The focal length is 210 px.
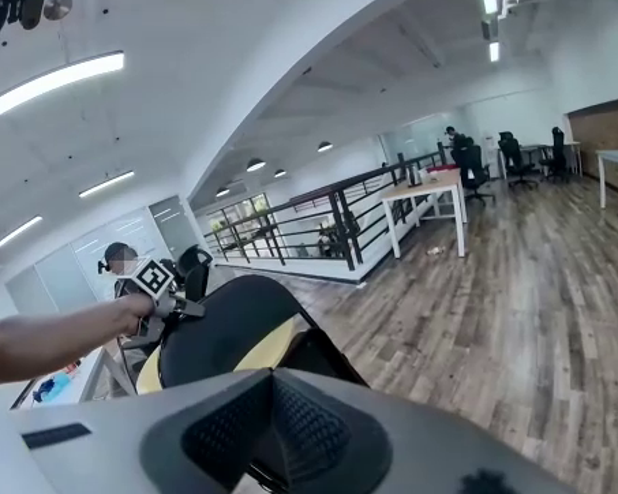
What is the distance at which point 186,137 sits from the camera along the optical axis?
3524mm

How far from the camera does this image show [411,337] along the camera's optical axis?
3.999 ft

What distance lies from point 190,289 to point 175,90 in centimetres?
348.1

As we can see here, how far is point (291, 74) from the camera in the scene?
5.324ft

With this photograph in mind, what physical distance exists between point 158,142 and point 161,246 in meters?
2.561

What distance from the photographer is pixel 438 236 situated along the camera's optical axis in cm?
255.0

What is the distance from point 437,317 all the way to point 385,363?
527 millimetres

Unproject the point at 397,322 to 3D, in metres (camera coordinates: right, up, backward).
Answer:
(0.652, -0.533, -1.391)

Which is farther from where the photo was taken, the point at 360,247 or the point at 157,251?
the point at 157,251

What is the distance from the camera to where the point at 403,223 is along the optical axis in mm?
3188

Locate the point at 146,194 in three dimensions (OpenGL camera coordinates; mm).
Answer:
(-3859, 1366, -3982)

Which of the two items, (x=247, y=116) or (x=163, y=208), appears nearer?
(x=247, y=116)

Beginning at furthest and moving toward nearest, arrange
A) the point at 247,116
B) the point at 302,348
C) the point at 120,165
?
the point at 120,165
the point at 247,116
the point at 302,348

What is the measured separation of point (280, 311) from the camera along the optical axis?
586 mm

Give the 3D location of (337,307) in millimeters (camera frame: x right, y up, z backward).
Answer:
(268, -546, -1813)

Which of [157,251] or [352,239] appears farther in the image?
[157,251]

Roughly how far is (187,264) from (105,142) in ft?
13.758

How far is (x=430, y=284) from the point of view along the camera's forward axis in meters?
1.683

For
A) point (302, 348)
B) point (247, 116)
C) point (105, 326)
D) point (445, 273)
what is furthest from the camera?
point (247, 116)

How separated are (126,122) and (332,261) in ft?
14.443

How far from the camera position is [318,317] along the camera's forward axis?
5.774 feet

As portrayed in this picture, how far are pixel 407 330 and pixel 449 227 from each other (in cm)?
212.0

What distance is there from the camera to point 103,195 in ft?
10.723
